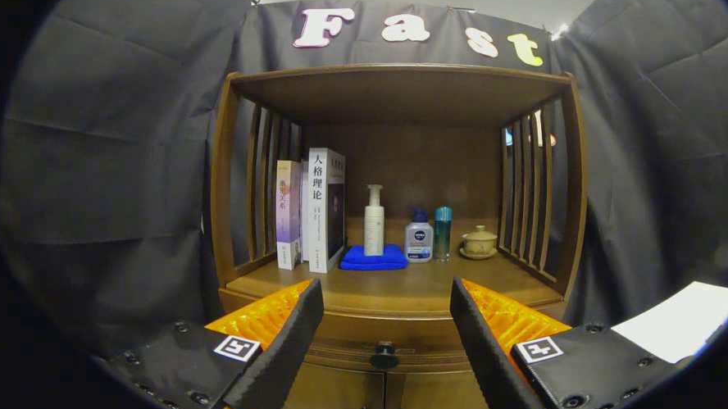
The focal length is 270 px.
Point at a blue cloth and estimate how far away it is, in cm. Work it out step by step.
Position in the image: (393, 261)
Opposite edges: (342, 258), (404, 256)
Size in pixels = sqrt((404 - 342)^2 + (258 - 256)^2) = 62 px
Physical size ≈ 13.5 cm
Depth = focal length * physical size / size in pixels = 270 * 13.5 / 62 = 58.8 cm
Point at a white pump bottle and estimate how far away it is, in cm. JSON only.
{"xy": [375, 211], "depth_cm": 61.1}
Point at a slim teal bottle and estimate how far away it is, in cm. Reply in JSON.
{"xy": [443, 215], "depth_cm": 64.2}
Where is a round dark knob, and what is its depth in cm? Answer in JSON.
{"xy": [385, 361], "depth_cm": 31.4}
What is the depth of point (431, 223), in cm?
73.7
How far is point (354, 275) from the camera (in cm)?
50.7
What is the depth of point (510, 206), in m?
0.666
